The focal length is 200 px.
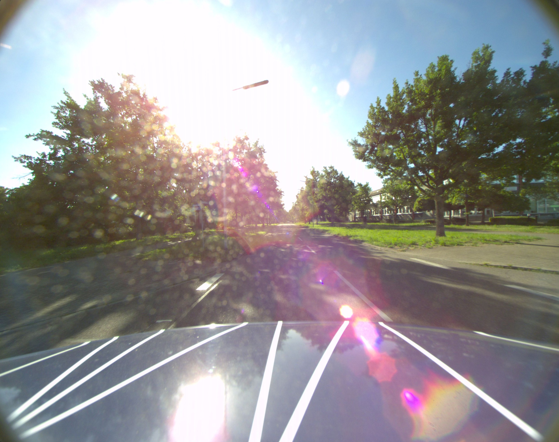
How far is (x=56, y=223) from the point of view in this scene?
535 inches

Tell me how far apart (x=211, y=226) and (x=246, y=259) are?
38347mm

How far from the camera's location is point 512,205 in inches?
740

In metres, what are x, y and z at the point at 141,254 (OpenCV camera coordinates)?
(-7.58, 1.73, 10.71)

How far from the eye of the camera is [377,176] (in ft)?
42.6

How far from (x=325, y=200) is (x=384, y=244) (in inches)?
870

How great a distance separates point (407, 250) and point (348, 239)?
574 cm

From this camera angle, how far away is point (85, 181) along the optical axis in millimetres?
12453

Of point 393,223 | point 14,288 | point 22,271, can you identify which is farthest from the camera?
point 393,223

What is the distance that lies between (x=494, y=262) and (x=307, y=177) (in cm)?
4131

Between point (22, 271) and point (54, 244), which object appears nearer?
point (22, 271)

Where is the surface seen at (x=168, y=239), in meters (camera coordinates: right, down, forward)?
(-10.48, 1.52, 18.28)

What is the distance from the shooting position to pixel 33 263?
28.1ft

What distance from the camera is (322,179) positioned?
111ft

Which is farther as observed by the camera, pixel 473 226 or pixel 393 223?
pixel 393 223

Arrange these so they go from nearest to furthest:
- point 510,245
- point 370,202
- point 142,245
point 510,245, point 142,245, point 370,202

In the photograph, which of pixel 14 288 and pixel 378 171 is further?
pixel 378 171

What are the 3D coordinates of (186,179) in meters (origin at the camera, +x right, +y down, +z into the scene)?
(-8.37, -3.88, 17.48)

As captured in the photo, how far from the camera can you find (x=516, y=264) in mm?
6383

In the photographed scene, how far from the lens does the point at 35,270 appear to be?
7.47 meters

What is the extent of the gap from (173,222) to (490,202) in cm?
3795

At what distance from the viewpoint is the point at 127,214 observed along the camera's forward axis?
1808 cm

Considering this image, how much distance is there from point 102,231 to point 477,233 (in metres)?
30.1
